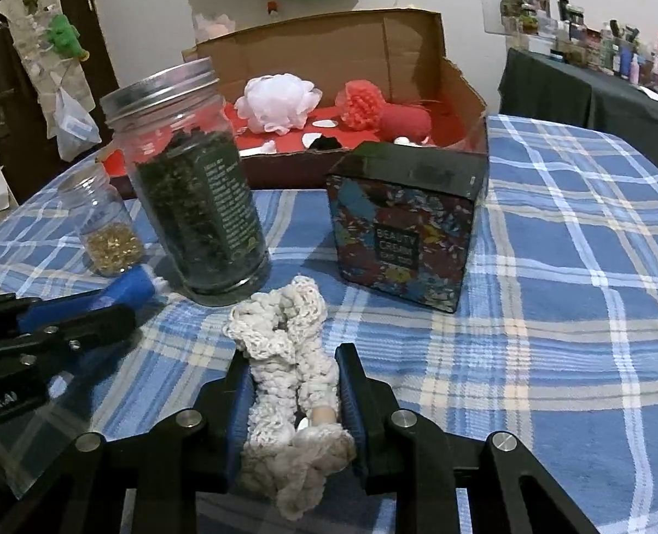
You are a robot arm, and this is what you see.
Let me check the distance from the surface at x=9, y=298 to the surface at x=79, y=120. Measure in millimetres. roughly 1391 mm
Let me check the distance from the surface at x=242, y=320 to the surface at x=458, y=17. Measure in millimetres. roughly 1375 mm
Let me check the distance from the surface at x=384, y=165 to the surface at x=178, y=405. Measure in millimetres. roughly 145 mm
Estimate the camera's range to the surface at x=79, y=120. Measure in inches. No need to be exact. roughly 40 in
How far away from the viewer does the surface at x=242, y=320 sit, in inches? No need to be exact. roughly 4 in
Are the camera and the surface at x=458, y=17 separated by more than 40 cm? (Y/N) Y
